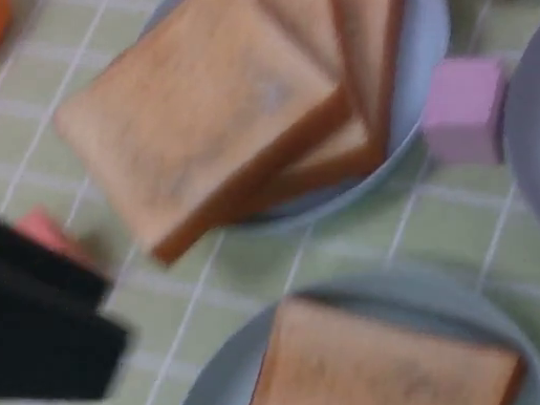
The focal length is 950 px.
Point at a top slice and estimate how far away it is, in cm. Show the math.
Position in the image: (211, 103)
Opposite edges: (108, 195), (289, 36)
Size in the image = √((289 - 108)² + (195 - 36)²) = 241 px
Physical size ≈ 11.6 cm
Depth = focal length · physical size / size in the image = 950 · 11.6 / 241 = 45.7 cm
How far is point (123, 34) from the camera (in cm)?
56.8
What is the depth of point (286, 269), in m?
0.476
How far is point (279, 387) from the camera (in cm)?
42.7
